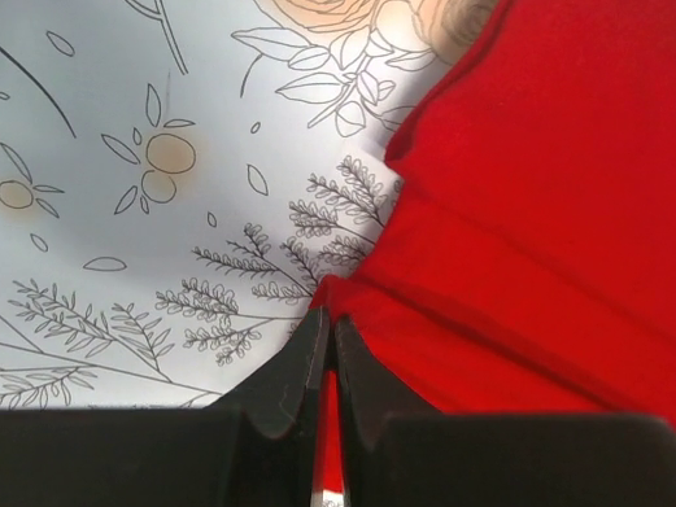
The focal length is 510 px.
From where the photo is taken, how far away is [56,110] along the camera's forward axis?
0.13 metres

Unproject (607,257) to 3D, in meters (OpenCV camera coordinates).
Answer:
(0.092, 0.001, 0.172)

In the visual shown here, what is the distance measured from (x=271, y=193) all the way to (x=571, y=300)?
0.11m

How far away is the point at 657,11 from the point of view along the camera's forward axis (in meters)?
0.14

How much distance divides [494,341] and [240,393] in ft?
0.38

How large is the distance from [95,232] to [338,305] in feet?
0.24

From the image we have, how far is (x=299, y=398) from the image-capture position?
0.270 feet

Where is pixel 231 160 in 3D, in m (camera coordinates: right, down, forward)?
(-0.029, -0.026, 0.140)

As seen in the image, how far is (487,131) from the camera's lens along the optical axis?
145mm

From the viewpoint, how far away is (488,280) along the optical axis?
0.550ft

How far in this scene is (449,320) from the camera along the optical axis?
17.0cm

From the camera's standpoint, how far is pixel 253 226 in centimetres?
15.0

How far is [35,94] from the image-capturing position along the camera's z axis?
0.406 ft

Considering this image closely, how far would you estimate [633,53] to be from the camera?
14.4cm

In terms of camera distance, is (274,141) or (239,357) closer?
(274,141)

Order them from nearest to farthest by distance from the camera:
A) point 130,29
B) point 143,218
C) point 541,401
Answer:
point 130,29 → point 143,218 → point 541,401

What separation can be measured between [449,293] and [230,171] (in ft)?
0.26

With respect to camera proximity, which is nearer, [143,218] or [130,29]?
[130,29]

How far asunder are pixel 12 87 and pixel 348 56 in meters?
0.08

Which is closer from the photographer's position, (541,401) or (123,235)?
(123,235)

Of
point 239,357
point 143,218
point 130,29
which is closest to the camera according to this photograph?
point 130,29

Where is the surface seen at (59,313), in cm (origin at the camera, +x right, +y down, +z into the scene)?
(-8.4, 1.8, 15.1)

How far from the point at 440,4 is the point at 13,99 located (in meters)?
0.11
